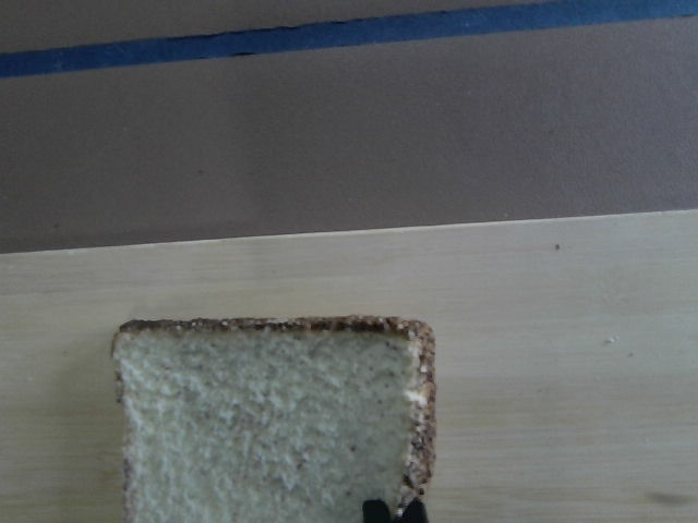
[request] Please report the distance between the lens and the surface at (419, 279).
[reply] 0.182 m
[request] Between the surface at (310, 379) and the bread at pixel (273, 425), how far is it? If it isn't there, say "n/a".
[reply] 0.016 m
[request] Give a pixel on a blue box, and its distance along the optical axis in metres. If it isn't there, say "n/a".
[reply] n/a
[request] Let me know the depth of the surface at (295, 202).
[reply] 0.200 m
